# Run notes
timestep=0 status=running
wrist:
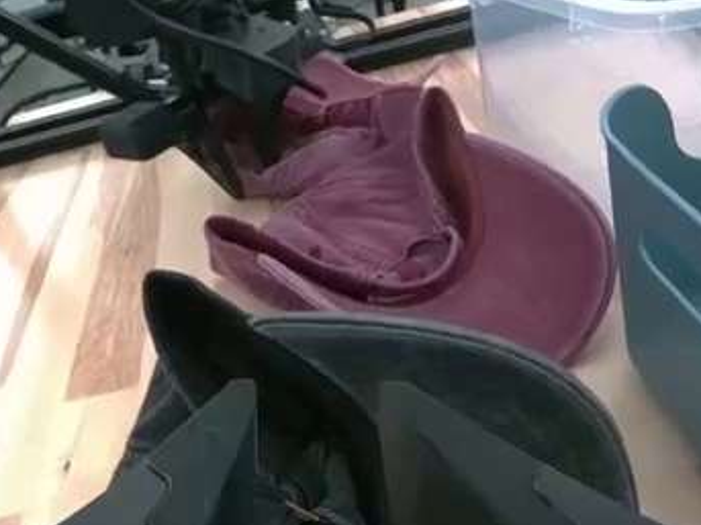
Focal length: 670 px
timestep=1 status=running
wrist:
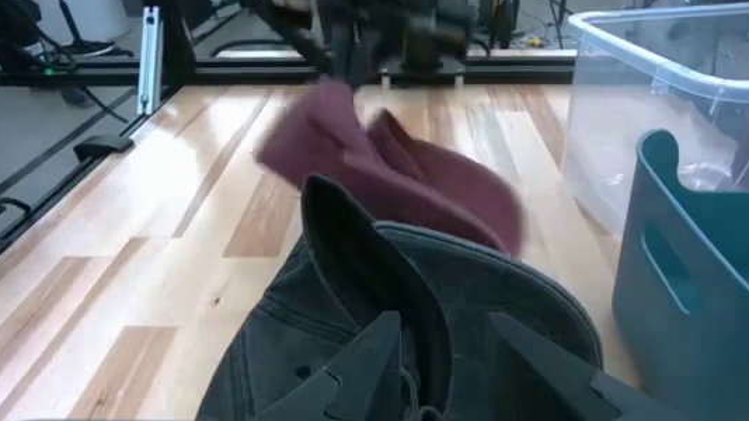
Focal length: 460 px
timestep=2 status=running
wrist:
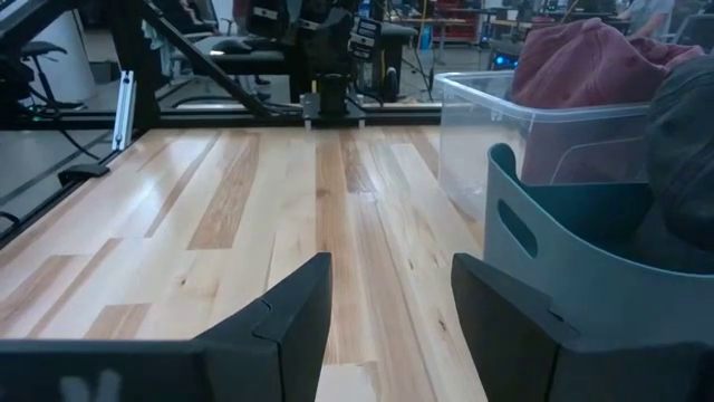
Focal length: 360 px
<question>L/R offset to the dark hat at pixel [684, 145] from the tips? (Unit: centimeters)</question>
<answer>Right by 24.0 centimetres.</answer>
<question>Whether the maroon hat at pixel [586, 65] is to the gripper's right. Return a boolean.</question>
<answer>True</answer>
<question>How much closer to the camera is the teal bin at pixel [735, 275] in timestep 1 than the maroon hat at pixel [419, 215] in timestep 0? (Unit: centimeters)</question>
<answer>24.2 centimetres.</answer>
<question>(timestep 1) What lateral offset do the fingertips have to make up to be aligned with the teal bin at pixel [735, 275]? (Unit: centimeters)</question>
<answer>Right by 11.7 centimetres.</answer>
